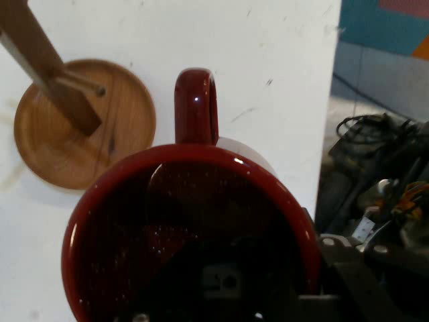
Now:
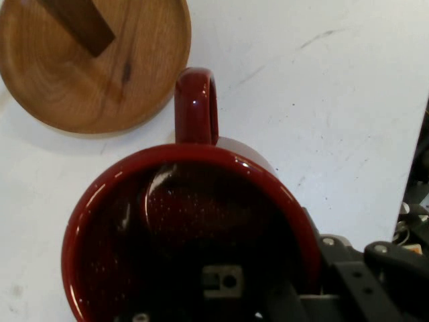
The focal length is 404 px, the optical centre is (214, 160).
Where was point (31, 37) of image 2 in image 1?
[41, 126]
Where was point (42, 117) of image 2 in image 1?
[51, 181]
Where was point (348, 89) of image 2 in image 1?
[266, 146]
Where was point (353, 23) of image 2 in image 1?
[265, 102]
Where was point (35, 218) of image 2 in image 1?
[46, 257]
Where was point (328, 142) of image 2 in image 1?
hidden
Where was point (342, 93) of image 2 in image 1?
[263, 148]
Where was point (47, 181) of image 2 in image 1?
[55, 228]
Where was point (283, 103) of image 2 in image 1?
hidden
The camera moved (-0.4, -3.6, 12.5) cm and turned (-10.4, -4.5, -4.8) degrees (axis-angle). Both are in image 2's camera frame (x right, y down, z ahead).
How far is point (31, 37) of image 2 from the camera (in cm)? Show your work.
Same point in image 1: (41, 126)
Lens distortion: small
With the camera's turn undone = (41, 126) rotated by (10.4, 4.5, 4.8) degrees = (79, 39)
Parallax in x = 79 - 31 = 48 px
Pixels from centre = 79 - 214 = -135 px
Depth = (focal length · move right - pixels from centre · move ahead) / parallax = (404 · (-0.4) - (-135) · 12.5) / 48 = (-161.6 - (-1687.5)) / 48 = 1525.9 / 48 = 31.8 cm
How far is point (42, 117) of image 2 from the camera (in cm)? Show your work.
Same point in image 1: (51, 181)
Lens distortion: small
With the camera's turn undone = (51, 181) rotated by (10.4, 4.5, 4.8) degrees = (87, 96)
Parallax in x = 87 - 42 = 45 px
Pixels from centre = 87 - 214 = -127 px
Depth = (focal length · move right - pixels from centre · move ahead) / parallax = (404 · (-0.4) - (-127) · 12.5) / 45 = (-161.6 - (-1587.5)) / 45 = 1425.9 / 45 = 31.7 cm
